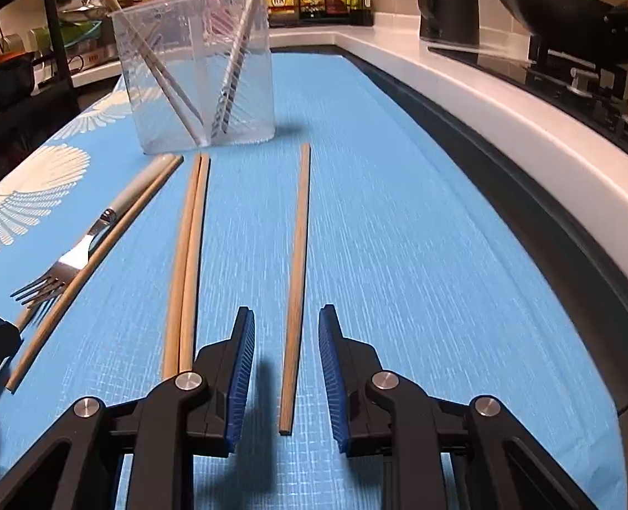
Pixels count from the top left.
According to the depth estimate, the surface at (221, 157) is 11.3 inches from the camera.
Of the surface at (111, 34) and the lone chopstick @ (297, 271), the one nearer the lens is the lone chopstick @ (297, 271).
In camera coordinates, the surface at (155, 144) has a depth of 12.0 inches.
